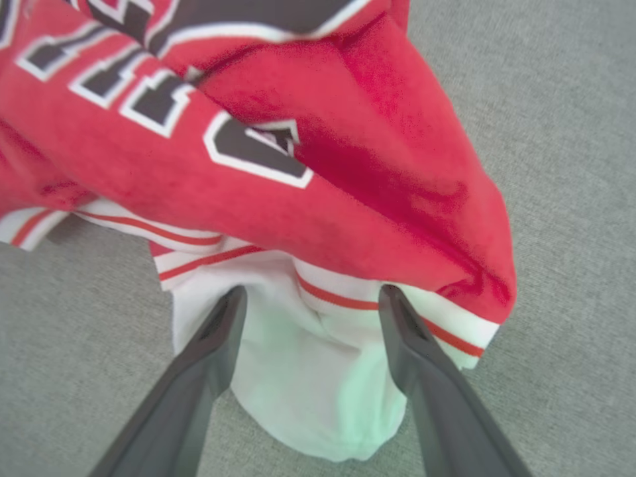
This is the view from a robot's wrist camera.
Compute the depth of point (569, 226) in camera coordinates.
Around 15.5 centimeters.
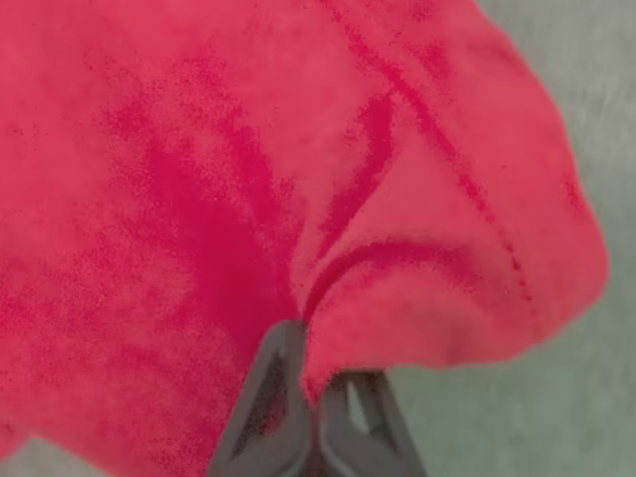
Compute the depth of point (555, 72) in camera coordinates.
Around 15.0 centimeters.
